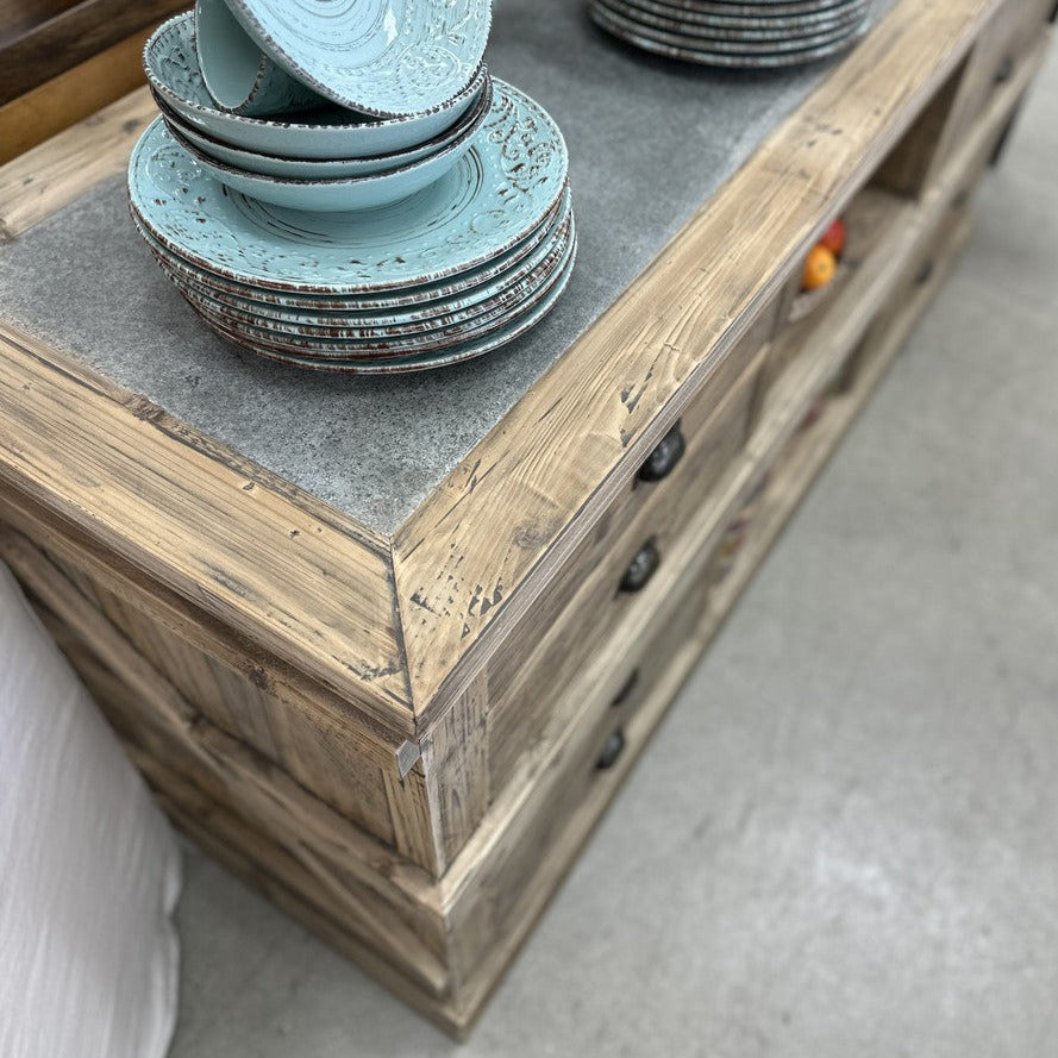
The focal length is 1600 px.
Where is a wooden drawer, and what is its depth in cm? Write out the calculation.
Position in the image: (609, 577)
Opposite edges: (492, 781), (763, 352)
Apparent size = sqrt((763 - 492)^2 + (781 - 352)^2) = 507 px
Physical size ≈ 38.0 cm
Depth = focal length * physical size / apparent size = 1600 * 38.0 / 507 = 119.9 cm
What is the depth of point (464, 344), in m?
1.014
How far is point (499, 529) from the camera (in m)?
0.963
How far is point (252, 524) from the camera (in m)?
0.957
